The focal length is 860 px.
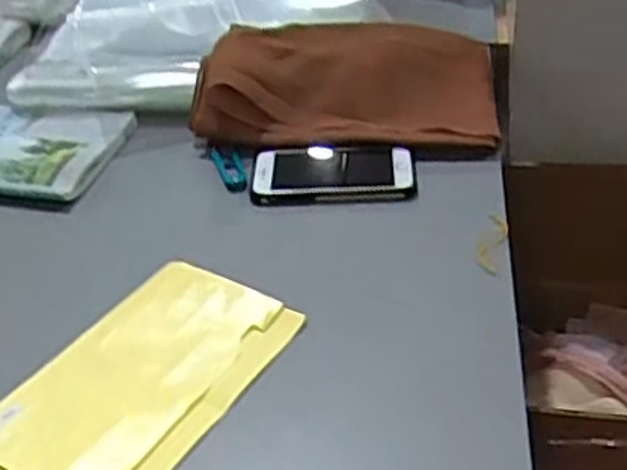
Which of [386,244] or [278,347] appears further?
[386,244]

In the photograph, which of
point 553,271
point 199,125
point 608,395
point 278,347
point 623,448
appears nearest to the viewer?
point 278,347

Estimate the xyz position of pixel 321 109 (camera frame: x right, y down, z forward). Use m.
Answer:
(0.007, -0.111, 0.758)

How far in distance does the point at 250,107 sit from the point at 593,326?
0.526 meters

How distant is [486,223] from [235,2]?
1.374 ft

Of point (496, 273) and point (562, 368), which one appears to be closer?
point (496, 273)

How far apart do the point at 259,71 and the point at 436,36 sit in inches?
6.36

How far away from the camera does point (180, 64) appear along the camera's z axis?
2.628ft

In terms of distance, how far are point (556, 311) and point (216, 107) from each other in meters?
0.599

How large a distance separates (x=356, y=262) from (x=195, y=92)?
0.210 m

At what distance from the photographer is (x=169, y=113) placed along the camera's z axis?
2.550 feet

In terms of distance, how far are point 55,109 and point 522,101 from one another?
0.509 metres

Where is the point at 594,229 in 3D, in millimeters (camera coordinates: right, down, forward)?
(326, -6, 988)

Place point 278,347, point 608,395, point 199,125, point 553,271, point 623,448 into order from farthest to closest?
point 553,271 → point 608,395 → point 199,125 → point 623,448 → point 278,347

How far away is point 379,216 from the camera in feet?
2.203

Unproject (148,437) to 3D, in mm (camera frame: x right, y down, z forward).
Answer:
(-97, 120, 518)

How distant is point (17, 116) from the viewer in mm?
802

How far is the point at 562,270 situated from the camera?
1.058 m

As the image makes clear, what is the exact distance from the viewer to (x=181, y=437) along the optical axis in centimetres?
51.9

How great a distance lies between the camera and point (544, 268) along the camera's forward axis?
3.484 ft

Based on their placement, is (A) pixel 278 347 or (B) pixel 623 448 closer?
(A) pixel 278 347

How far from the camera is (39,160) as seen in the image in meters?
0.728

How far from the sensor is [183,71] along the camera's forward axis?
2.583 ft
